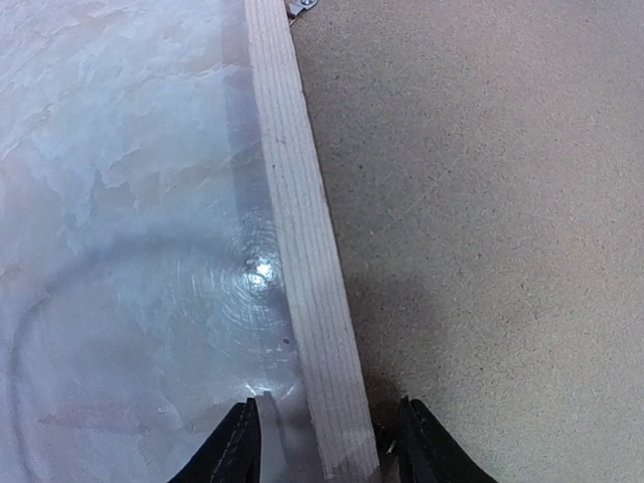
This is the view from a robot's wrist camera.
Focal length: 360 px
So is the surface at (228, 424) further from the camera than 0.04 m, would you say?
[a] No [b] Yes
b
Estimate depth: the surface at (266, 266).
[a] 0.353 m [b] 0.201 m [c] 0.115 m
c
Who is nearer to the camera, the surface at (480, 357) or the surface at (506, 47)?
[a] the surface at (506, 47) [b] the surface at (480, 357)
b
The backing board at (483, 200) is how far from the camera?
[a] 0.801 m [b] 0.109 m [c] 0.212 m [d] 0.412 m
b
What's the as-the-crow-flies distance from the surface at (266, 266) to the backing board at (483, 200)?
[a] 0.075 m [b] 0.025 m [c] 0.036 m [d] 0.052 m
a
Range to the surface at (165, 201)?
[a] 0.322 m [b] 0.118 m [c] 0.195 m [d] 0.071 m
b
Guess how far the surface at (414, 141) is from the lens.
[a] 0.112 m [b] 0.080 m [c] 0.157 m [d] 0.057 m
a
